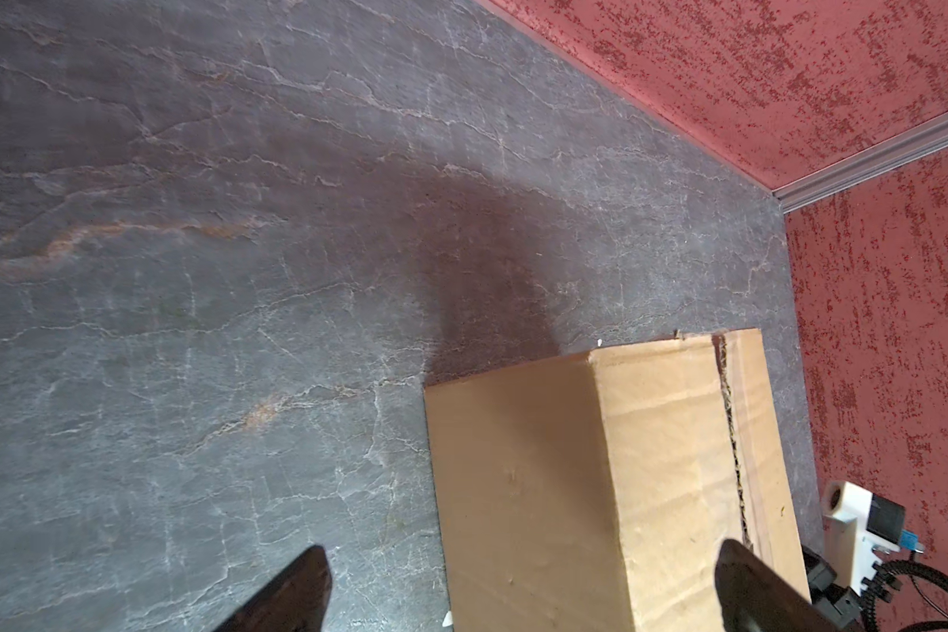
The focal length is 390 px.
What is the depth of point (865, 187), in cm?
62.5
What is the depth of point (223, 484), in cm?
20.3
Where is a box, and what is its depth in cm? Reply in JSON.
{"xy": [602, 476], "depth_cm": 13.9}
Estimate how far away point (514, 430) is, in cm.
18.1
